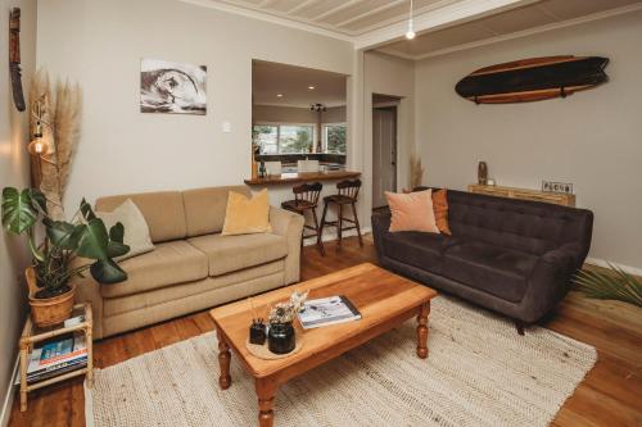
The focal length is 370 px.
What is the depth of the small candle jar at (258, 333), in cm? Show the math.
Endpoints: (258, 319), (258, 345)
Physical size ~ 11.6 cm
Apparent size = 345 - 319 = 26 px
Distance = focal length * physical size / apparent size = 370 * 11.6 / 26 = 165.1 cm
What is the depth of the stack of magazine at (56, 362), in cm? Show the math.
Endpoints: (27, 368), (87, 349)
Physical size ~ 33.3 cm
Apparent size = sqrt((87 - 27)**2 + (368 - 349)**2) = 63 px
Distance = focal length * physical size / apparent size = 370 * 33.3 / 63 = 195.6 cm
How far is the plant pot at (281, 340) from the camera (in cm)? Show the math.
Endpoints: (279, 321), (279, 355)
Physical size ~ 14.4 cm
Apparent size = 355 - 321 = 34 px
Distance = focal length * physical size / apparent size = 370 * 14.4 / 34 = 156.7 cm
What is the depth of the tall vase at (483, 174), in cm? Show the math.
Endpoints: (482, 161), (482, 185)
Physical size ~ 32.9 cm
Apparent size = 185 - 161 = 24 px
Distance = focal length * physical size / apparent size = 370 * 32.9 / 24 = 507.2 cm
